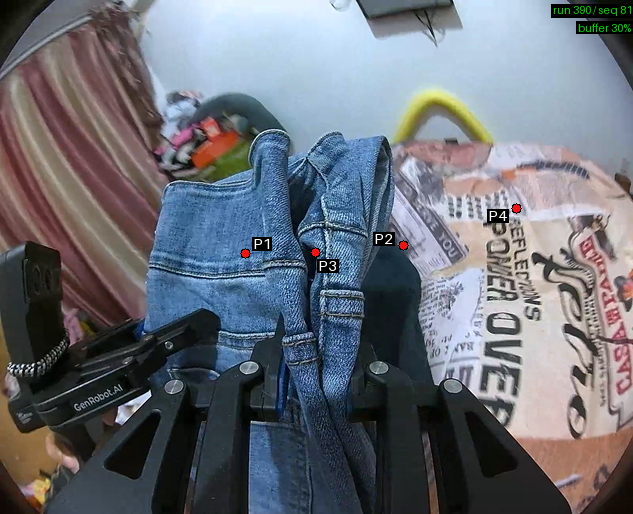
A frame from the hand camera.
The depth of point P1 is 6.0 in.
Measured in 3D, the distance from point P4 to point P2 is 8.4 in.
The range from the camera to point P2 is 15.7 in.
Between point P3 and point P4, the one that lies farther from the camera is point P4.
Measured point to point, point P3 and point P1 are 2.7 in apart.
